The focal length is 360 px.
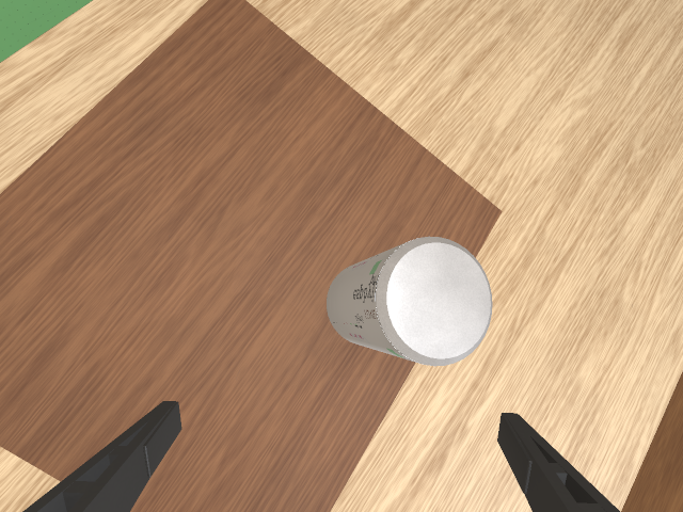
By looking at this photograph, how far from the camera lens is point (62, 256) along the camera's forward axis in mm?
249

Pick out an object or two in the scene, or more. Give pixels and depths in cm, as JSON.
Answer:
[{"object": "can", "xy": [414, 302], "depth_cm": 17.8}]

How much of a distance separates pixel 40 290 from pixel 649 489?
74.2cm

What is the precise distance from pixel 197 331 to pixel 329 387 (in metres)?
0.108

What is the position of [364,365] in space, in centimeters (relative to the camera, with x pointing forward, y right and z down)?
(29.1, 1.8, 8.8)

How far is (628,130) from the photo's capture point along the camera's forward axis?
406 millimetres

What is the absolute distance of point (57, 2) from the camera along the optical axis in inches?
18.33

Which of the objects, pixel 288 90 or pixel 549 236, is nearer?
pixel 288 90

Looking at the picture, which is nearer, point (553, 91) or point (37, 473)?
point (37, 473)

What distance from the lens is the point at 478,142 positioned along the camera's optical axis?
0.352 m

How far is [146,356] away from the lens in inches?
9.96

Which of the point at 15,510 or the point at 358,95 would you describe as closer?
the point at 15,510

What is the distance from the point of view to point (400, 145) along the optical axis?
1.079ft

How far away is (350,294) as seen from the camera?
0.222 m

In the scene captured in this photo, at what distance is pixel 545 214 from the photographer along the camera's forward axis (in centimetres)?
36.0

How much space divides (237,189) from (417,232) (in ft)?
0.514

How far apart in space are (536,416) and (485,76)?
329mm

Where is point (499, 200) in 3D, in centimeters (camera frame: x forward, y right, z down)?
(34.8, 15.2, -5.4)
